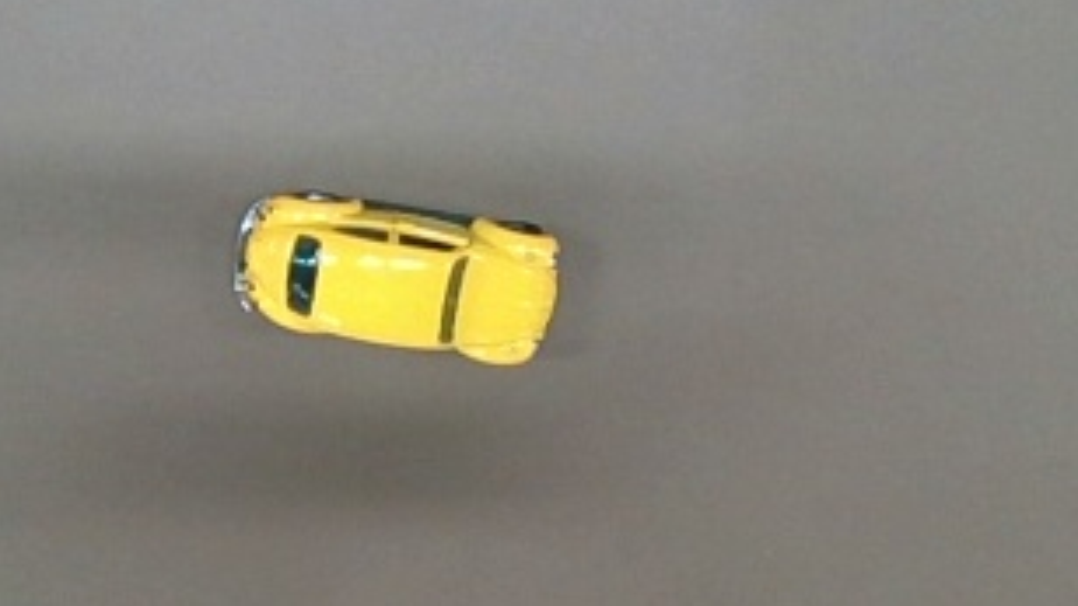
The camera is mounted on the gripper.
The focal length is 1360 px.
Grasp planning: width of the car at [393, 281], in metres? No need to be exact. 0.05 metres
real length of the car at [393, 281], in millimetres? 107 millimetres
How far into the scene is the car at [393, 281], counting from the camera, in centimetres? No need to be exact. 44 centimetres
